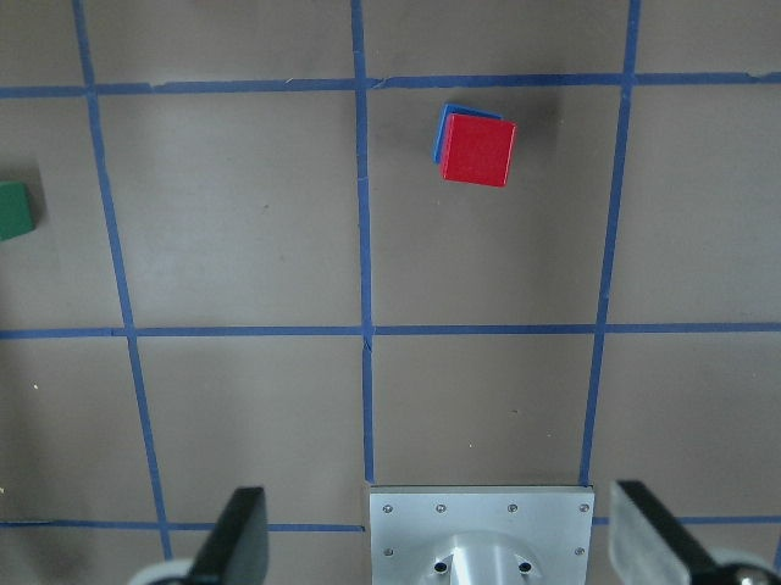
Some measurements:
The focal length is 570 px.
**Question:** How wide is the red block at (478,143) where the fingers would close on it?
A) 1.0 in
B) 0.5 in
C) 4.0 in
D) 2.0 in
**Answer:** D

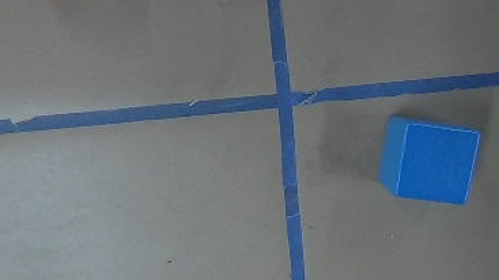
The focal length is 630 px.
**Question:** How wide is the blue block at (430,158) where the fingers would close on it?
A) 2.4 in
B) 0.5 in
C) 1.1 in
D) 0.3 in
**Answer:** A

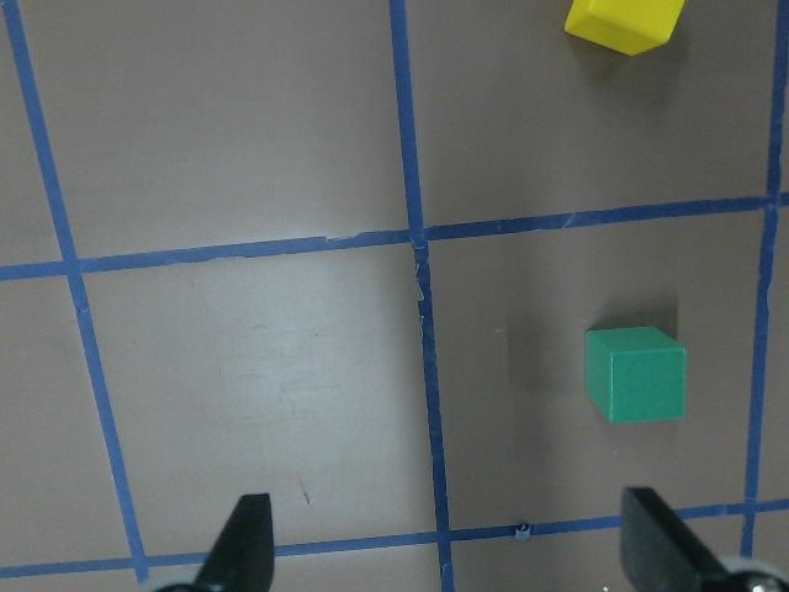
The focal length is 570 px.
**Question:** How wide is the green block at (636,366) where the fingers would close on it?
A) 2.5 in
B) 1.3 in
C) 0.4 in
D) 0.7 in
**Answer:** A

